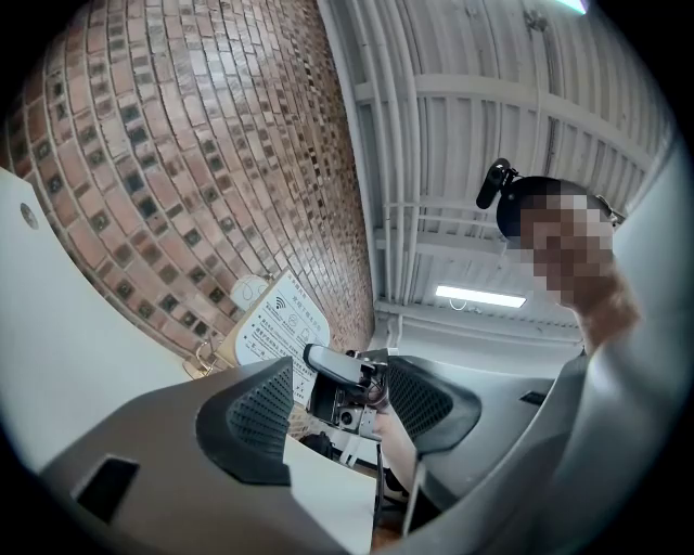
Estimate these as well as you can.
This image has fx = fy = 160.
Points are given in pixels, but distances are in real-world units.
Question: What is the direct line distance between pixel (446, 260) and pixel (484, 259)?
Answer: 0.63 m

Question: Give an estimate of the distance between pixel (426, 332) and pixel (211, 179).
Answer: 3.91 m

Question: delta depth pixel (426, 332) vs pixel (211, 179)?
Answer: 2.86 m

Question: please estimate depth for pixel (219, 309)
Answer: 0.49 m

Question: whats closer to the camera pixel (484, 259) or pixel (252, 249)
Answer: pixel (252, 249)

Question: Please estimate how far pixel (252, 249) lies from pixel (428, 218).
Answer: 1.78 m

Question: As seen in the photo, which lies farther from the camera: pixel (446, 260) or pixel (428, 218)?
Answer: pixel (446, 260)

